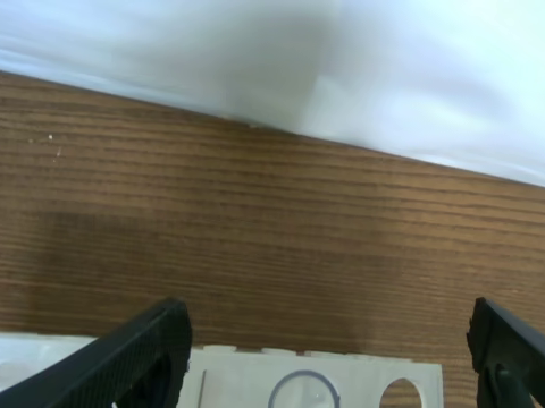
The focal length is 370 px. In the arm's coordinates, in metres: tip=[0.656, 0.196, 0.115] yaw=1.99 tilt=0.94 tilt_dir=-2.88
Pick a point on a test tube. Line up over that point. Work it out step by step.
Test tube: at (303, 391)
Going straight down, the gripper lands at: (283, 349)
Gap right in the picture ≈ -0.001 m
Gap up in the picture ≈ -0.018 m
Picture right, in the arm's axes = (cos(yaw), sin(yaw)) = (cos(1.99), sin(1.99)) = (-0.407, 0.913)
Picture up, in the arm's axes = (-sin(yaw), cos(yaw)) = (-0.913, -0.407)
Move = gap right × picture right + gap up × picture up = -0.001 × (-0.407, 0.913) + (-0.018) × (-0.913, -0.407) = (0.017, 0.006) m
Target = tip + move = (0.656, 0.196) + (0.017, 0.006) = (0.673, 0.202) m
Distance to move = √(0.017² + 0.006²) = 0.018 m
Lined up before moving (within 0.02 m)? 0.018 < 0.02, so yes
